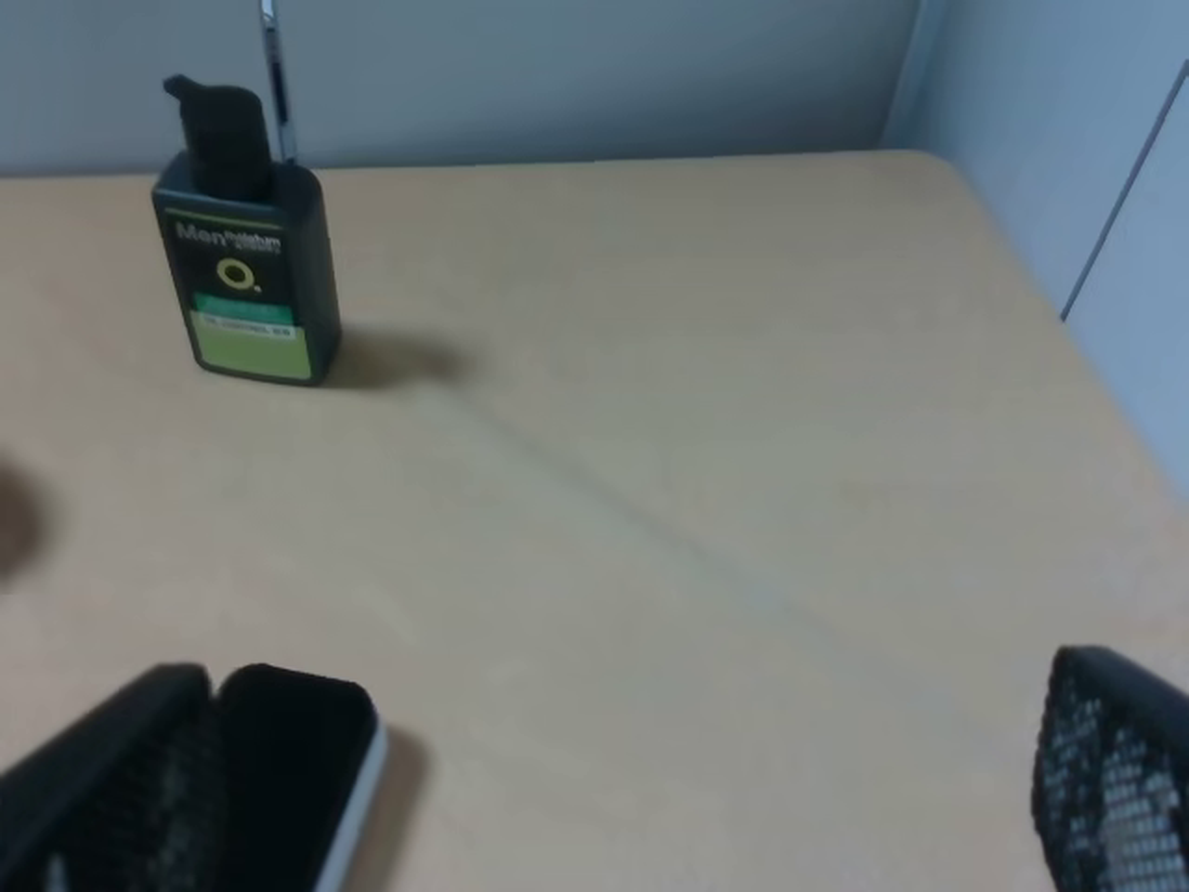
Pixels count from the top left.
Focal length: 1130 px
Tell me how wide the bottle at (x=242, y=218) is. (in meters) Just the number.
0.07
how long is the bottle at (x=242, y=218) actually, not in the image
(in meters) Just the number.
0.13
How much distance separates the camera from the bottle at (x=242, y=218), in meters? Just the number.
0.47
